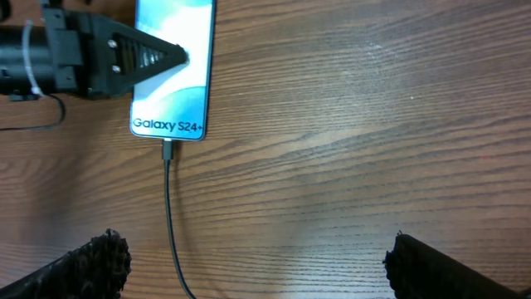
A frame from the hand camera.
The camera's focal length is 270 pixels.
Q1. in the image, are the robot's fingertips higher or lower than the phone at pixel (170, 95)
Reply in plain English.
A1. The robot's fingertips are lower in the image.

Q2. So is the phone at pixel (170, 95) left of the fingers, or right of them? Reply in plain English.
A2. For alignment with the phone at pixel (170, 95), the direction of travel is left.

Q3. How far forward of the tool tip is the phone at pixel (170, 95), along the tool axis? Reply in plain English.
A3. The axial distance from the jaws to the phone at pixel (170, 95) is 0.211 m.

